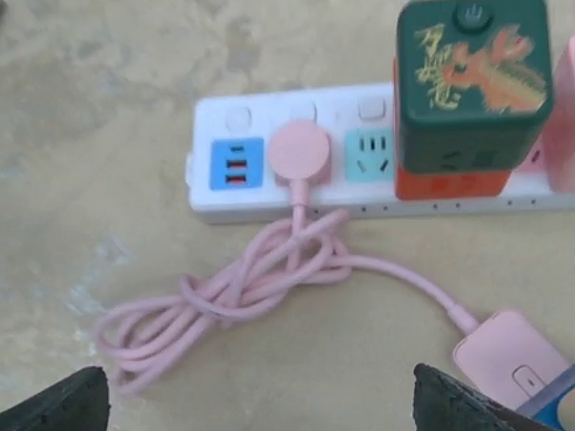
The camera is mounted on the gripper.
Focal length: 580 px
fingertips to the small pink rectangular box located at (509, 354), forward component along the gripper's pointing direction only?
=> 97 millimeters
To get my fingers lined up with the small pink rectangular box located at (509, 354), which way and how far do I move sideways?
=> 130 millimeters to the right
